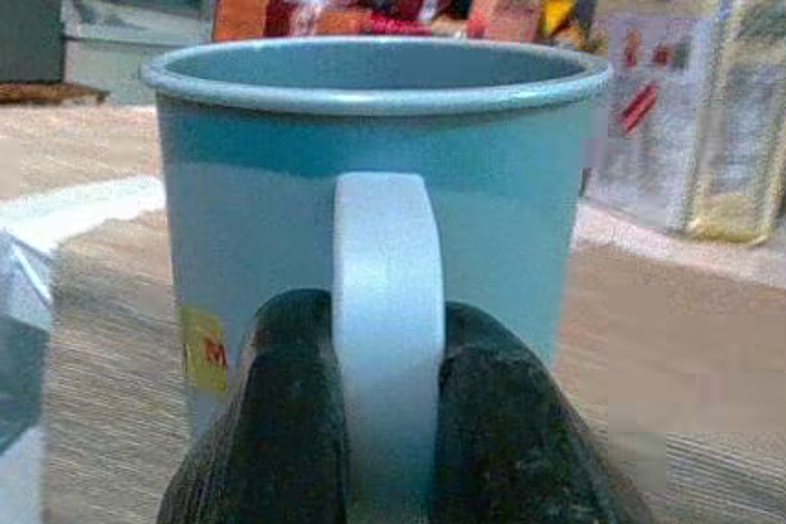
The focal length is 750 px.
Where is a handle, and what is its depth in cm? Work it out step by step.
Pixel: (390, 276)
Opposite edges: (340, 362), (439, 362)
Size in pixels = 439 - 340 = 99 px
Real size ~ 1.1 cm
Depth = focal length * real size / size in pixels = 750 * 1.1 / 99 = 8.3 cm
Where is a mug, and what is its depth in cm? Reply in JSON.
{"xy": [390, 173], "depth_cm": 10.6}
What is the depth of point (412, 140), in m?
0.10
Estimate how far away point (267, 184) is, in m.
0.11
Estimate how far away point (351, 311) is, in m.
0.08
